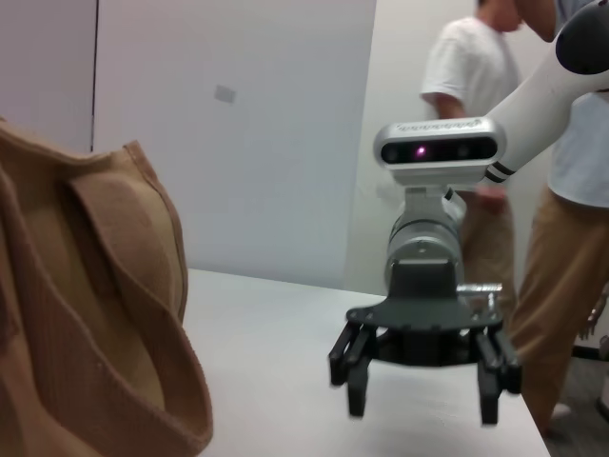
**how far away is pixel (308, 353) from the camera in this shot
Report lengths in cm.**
61.6

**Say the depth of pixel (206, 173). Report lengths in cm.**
87.8

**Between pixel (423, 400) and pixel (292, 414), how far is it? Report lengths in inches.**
5.1

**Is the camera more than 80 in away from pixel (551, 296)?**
No.

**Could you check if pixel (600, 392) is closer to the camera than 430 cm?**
Yes.

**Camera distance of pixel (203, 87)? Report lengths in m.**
0.854

